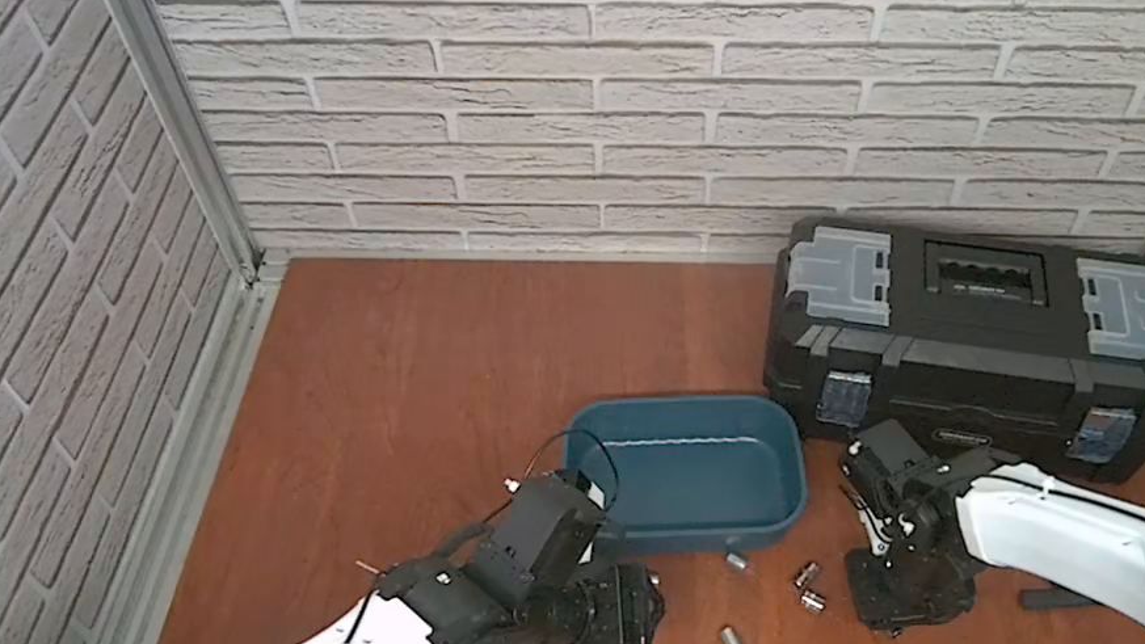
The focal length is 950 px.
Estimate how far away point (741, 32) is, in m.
1.02
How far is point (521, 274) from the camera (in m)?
1.22
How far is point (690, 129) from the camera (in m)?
1.12
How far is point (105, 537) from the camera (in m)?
0.97
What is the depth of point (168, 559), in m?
0.98
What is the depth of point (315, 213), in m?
1.22
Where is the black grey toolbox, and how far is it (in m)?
(1052, 357), 0.916 m
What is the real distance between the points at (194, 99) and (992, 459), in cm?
93.1
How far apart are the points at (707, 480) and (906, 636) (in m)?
0.26
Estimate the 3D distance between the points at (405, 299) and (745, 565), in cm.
54.4
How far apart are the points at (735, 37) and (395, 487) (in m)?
0.61
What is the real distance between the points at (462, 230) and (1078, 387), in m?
0.76
